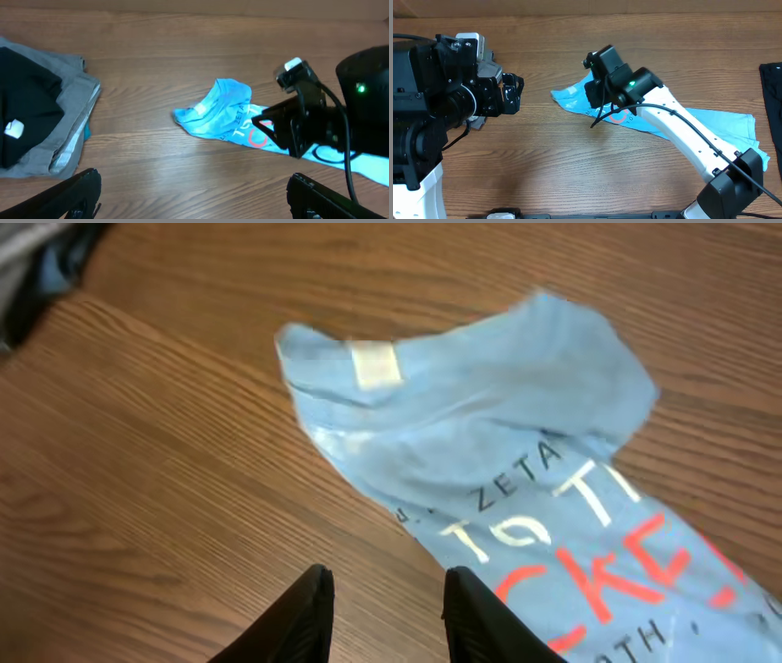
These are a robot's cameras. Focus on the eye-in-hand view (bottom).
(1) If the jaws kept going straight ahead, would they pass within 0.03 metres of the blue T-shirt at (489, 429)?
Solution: No.
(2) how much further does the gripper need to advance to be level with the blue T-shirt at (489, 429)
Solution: Measured along the approach axis, the fingertips are short of the blue T-shirt at (489, 429) by 139 millimetres.
